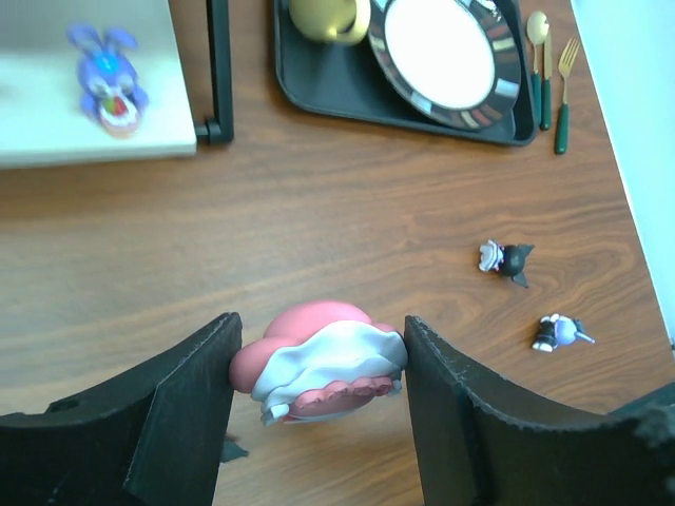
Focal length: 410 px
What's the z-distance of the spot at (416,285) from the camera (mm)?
It's 433 mm away.
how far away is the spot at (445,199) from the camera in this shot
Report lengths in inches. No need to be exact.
About 19 in.
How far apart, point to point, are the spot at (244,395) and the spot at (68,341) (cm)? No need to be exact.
~14 cm
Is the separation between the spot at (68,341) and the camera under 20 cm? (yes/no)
no
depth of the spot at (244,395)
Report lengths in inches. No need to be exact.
Estimated at 14 in.
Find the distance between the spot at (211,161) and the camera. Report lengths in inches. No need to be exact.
I'd say 15 in.
